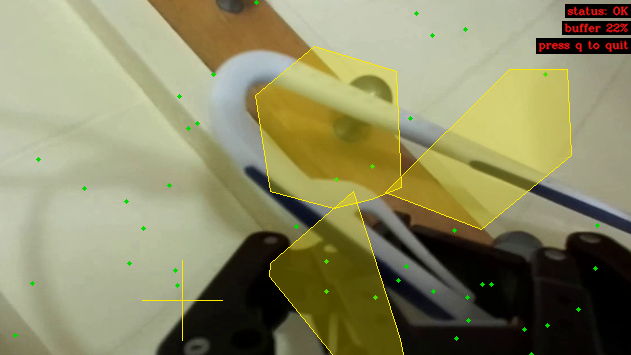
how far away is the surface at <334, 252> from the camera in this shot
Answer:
Maybe 121 millimetres.
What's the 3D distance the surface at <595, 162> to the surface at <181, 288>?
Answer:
It's about 310 millimetres.
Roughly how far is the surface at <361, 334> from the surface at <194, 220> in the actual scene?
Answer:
Close to 115 millimetres.
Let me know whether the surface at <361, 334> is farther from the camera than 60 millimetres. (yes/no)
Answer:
Yes.
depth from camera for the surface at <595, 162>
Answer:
About 316 millimetres from the camera.
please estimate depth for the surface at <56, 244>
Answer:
It's 157 millimetres away.
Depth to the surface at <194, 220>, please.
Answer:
179 millimetres.
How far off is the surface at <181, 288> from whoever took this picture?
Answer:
165 millimetres or so.
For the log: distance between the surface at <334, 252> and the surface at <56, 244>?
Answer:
About 109 millimetres.
